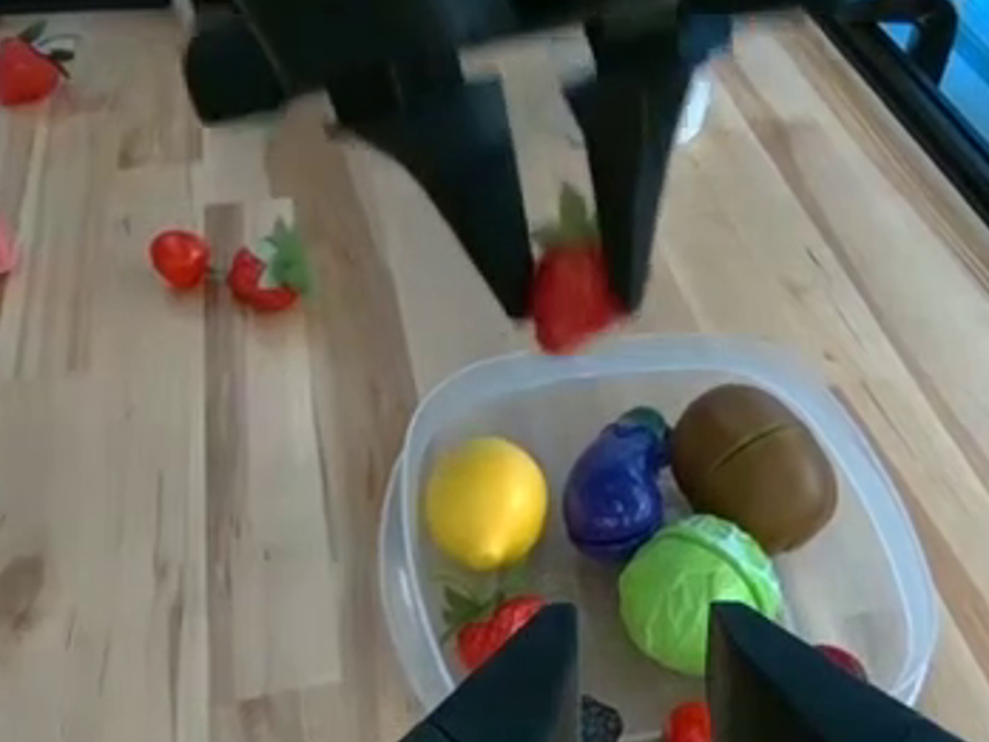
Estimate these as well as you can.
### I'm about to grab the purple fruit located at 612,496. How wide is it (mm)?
32 millimeters.

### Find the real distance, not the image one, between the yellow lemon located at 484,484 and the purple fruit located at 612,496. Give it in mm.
44 millimeters.

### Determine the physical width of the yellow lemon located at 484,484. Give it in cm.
4.2 centimeters.

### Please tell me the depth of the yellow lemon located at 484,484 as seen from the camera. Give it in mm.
313 millimeters.

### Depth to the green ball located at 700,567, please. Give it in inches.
11.6 inches.

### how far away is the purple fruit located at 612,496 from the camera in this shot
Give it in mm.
318 millimeters.

